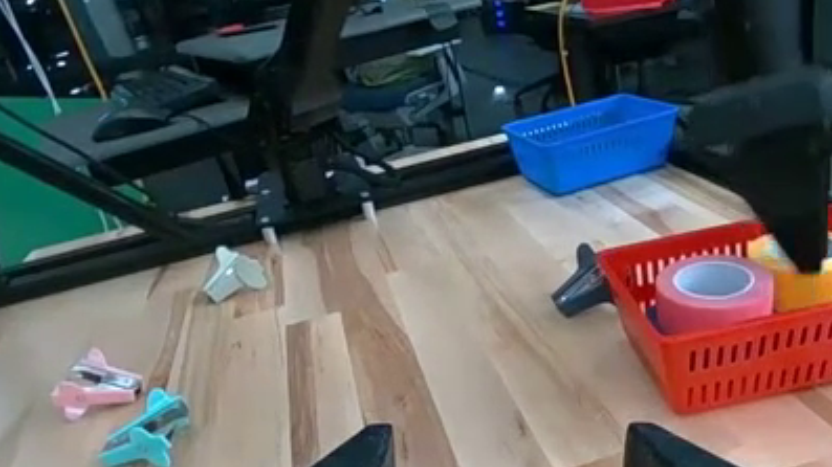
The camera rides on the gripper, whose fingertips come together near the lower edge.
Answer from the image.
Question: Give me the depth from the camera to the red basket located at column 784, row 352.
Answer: 341 millimetres.

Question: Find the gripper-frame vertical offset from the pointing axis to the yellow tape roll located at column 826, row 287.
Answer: Down 46 millimetres.

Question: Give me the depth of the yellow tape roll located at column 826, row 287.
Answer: 357 millimetres.

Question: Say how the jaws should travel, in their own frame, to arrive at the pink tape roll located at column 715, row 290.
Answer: Right 132 millimetres, then down 51 millimetres, then forward 258 millimetres.

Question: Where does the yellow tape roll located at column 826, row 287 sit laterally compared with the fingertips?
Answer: Right 187 millimetres.

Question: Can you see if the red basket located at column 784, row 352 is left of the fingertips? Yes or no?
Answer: No.

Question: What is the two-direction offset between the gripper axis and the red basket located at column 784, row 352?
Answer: Right 157 millimetres, then down 73 millimetres.

